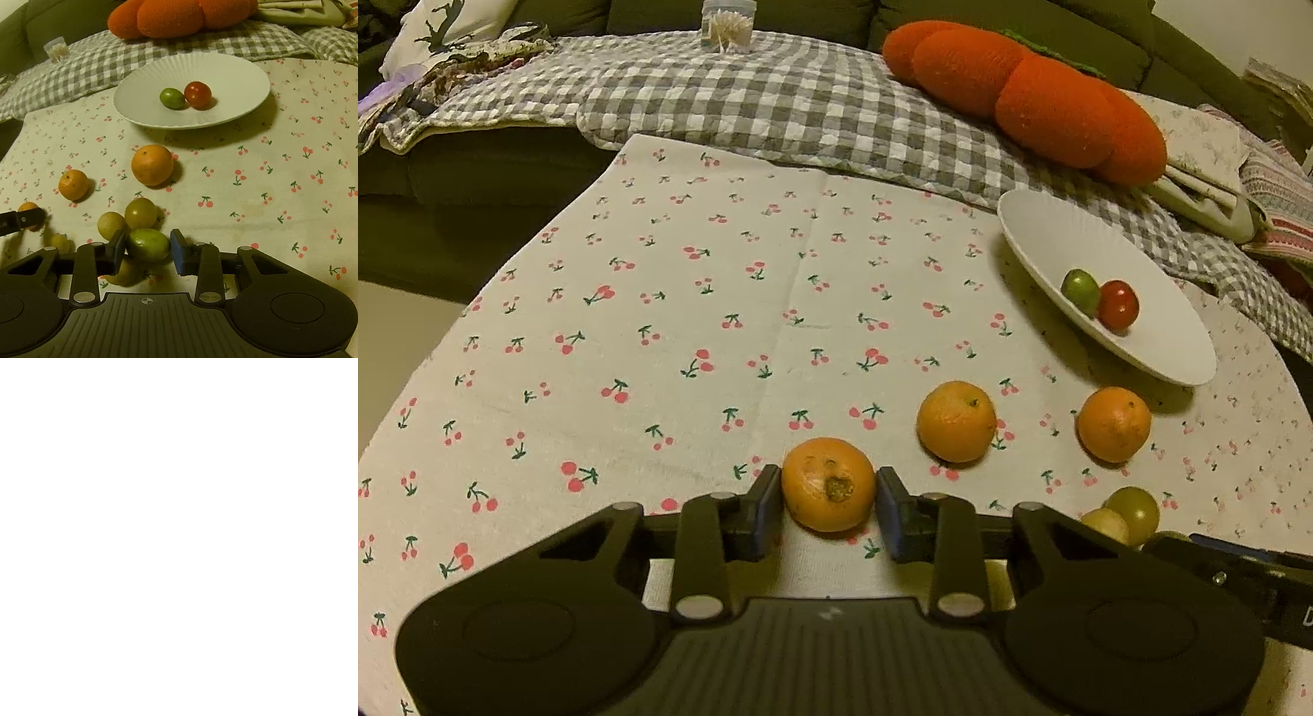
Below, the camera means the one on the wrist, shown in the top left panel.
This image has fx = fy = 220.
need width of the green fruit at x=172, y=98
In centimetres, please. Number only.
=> 3.5
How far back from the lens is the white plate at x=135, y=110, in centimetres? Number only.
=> 25.7
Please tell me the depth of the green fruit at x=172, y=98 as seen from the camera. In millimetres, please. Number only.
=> 262
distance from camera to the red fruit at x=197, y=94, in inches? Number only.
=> 9.7
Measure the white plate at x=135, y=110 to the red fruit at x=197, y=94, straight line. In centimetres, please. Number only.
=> 8.0
